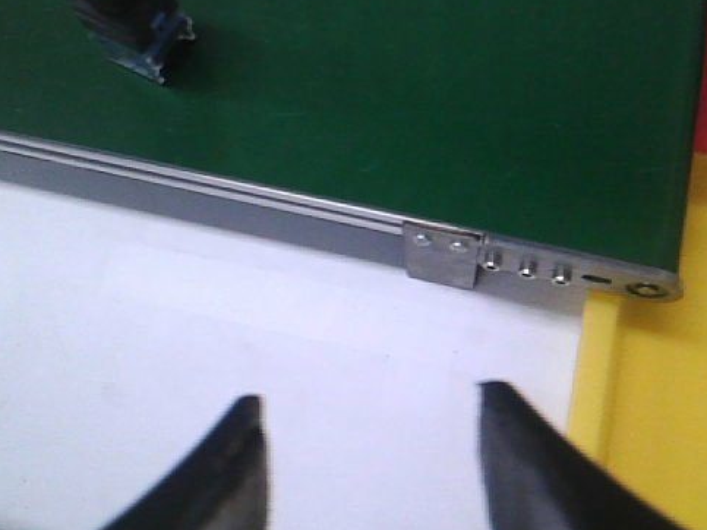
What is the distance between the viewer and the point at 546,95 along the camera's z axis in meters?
0.310

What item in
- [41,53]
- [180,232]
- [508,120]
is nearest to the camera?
[508,120]

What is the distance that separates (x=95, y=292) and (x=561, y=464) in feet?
1.087

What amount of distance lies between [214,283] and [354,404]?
96mm

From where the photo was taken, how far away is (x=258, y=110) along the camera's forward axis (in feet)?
1.056

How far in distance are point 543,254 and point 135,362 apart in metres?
0.207

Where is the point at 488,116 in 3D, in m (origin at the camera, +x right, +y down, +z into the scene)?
(0.058, -0.064, 0.310)

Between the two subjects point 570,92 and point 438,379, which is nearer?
point 570,92

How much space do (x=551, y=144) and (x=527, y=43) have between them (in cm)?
5.1

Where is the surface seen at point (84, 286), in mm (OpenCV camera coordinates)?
(-140, 11, 380)

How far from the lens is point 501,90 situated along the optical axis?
31.3cm

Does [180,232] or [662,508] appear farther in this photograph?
[180,232]

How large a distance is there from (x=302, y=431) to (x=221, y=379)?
0.048 metres

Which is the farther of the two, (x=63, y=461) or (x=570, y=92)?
(x=63, y=461)

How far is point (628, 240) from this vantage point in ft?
0.935

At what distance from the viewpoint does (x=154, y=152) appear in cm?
31.9

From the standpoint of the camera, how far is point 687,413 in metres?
0.325

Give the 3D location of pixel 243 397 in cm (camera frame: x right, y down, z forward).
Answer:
(-5.2, 6.3, 34.5)

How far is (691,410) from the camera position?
1.066ft

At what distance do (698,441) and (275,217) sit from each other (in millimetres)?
223

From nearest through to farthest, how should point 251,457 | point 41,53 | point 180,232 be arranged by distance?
point 251,457
point 41,53
point 180,232

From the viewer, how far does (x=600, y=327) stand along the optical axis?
31.3cm

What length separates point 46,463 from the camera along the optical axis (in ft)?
1.160
